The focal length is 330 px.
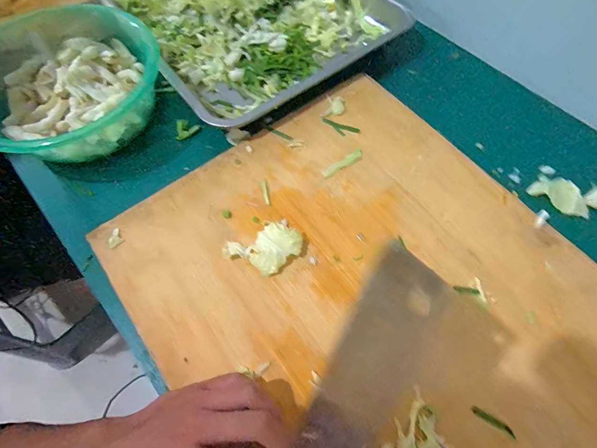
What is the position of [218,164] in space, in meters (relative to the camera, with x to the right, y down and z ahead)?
(-0.096, -0.072, 0.399)

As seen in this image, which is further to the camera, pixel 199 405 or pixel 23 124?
pixel 23 124

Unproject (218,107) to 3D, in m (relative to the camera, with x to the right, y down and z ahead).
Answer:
(-0.107, -0.158, 0.450)

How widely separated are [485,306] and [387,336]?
10.0 cm

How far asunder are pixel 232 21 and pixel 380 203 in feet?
1.16

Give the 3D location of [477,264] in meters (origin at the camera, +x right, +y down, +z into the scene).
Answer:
(0.189, 0.043, 0.340)

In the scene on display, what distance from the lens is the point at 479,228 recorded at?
0.36m

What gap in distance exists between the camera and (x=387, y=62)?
0.47 m

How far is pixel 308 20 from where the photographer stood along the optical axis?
0.50 meters

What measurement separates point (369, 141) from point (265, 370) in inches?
11.22

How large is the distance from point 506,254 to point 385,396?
0.20m

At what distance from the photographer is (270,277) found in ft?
1.11

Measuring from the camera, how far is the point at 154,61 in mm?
394

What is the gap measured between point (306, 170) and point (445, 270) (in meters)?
0.19

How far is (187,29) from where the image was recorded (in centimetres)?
48.7

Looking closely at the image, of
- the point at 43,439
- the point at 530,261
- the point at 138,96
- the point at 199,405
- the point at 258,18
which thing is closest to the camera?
the point at 199,405

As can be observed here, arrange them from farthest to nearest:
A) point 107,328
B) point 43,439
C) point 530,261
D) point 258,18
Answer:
point 107,328, point 258,18, point 530,261, point 43,439

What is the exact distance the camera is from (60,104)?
0.41 metres

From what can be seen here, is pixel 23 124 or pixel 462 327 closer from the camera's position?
pixel 462 327

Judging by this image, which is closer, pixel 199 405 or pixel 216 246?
pixel 199 405

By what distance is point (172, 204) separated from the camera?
38.0 centimetres

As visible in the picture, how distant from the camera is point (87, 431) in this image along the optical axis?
0.928 feet

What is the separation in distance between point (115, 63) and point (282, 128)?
0.790 feet
